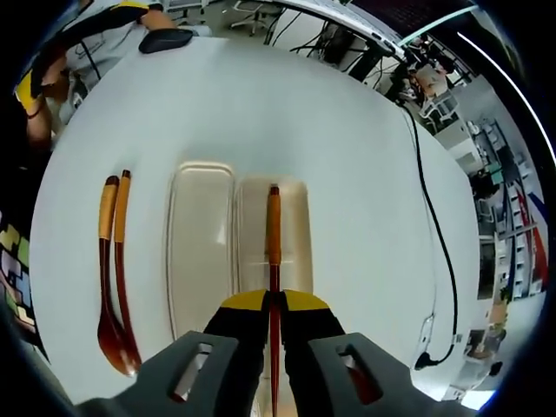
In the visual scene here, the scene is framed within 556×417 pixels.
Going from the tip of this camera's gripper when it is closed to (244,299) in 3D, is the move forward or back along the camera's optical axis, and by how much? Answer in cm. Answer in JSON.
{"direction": "back", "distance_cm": 3.7}

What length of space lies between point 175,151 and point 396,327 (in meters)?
0.320

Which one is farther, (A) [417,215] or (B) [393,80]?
(B) [393,80]

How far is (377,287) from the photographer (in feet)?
0.542

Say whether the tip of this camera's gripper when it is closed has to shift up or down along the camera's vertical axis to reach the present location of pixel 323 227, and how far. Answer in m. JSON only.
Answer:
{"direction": "up", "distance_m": 0.038}

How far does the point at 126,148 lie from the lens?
126 millimetres

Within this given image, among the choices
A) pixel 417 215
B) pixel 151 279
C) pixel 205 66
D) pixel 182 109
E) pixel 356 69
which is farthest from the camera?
pixel 356 69

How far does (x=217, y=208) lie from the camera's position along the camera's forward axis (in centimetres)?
13.9

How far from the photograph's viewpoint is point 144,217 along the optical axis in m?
0.120

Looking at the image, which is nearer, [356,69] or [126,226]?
[126,226]

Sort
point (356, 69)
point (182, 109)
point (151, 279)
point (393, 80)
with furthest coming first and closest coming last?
1. point (393, 80)
2. point (356, 69)
3. point (182, 109)
4. point (151, 279)

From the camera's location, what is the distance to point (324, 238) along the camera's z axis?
0.161m

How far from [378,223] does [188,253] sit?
19.4 cm

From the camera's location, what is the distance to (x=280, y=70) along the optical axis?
0.214 m

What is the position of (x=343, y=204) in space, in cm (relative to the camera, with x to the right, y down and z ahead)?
(6.9, -0.4, 17.7)

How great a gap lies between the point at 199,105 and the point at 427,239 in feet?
1.202

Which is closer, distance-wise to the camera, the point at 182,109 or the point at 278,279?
the point at 278,279

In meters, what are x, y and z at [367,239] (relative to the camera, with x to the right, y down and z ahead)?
(0.097, 0.033, 0.176)

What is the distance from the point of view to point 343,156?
196 mm

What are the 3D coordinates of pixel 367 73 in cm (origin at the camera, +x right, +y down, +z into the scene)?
(25.1, -37.3, 35.5)

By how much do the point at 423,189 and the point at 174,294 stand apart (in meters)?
0.372

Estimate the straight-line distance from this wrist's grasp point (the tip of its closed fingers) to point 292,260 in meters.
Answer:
0.019

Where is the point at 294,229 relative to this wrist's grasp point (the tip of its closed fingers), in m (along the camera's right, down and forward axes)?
(0.003, -0.039, 0.018)

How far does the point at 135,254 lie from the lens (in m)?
0.110

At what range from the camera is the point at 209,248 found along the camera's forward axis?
130mm

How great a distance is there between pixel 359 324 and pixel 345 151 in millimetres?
195
